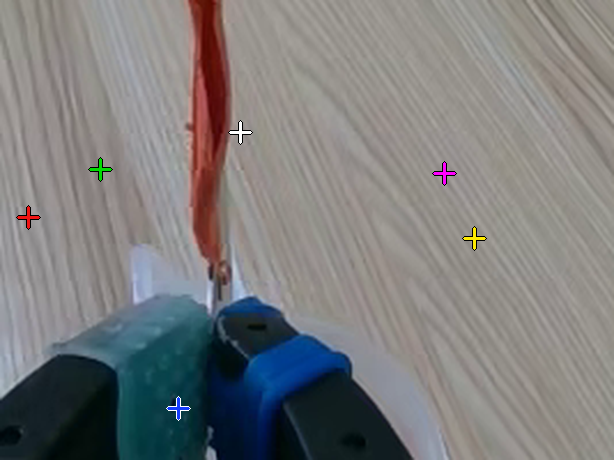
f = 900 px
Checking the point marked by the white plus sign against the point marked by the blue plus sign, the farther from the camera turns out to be the point marked by the white plus sign.
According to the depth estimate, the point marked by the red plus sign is thirty-six centimetres from the camera.
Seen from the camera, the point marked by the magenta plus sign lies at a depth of thirty-four centimetres.
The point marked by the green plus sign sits thirty-seven centimetres from the camera.
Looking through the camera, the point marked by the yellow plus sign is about thirty-three centimetres away.
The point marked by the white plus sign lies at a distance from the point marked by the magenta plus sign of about eight centimetres.
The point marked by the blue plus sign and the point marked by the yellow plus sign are twenty-three centimetres apart.
